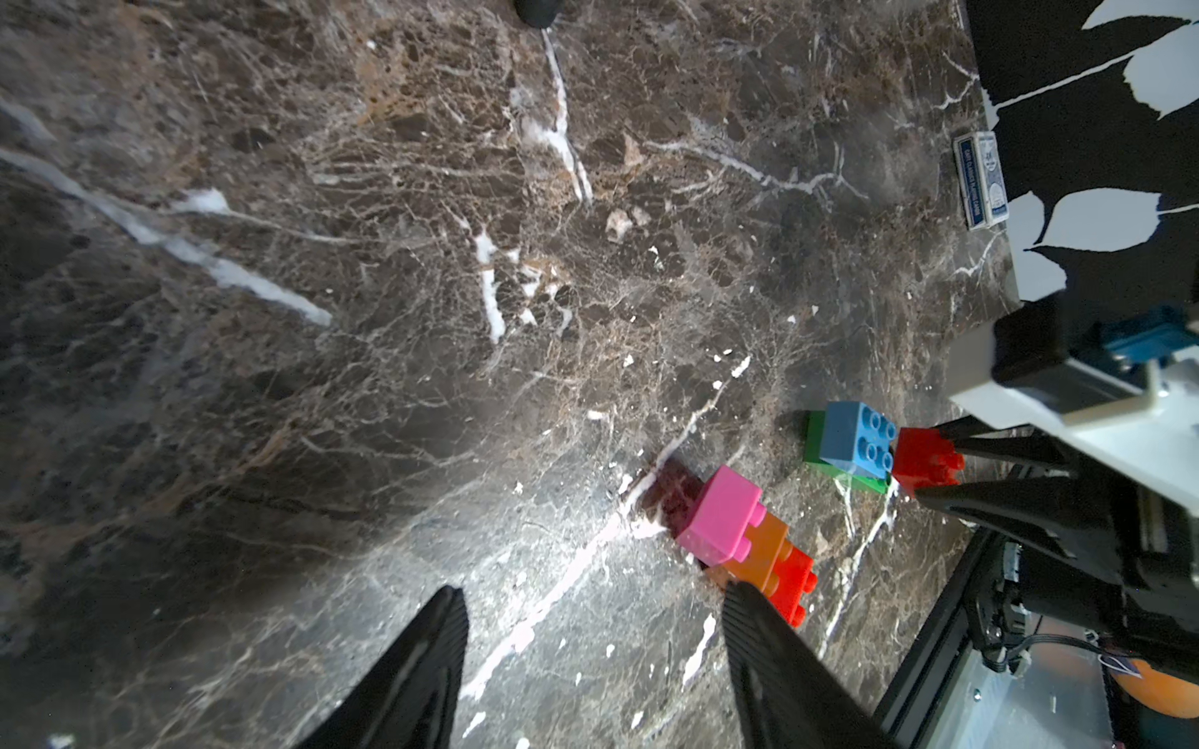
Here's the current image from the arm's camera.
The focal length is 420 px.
Measure the width of the blue brick at pixel (859, 432) from the image. [cm] A rough figure will do. Just the number.
4

Need depth of the blue brick at pixel (859, 432) from the camera. [cm] A rough figure will do. Just the number.
22

Estimate, in the real 3D scene, the distance from the blue brick at pixel (859, 432) to the pink brick at pixel (726, 508). [cm] A rough figure will do. Just the number.
10

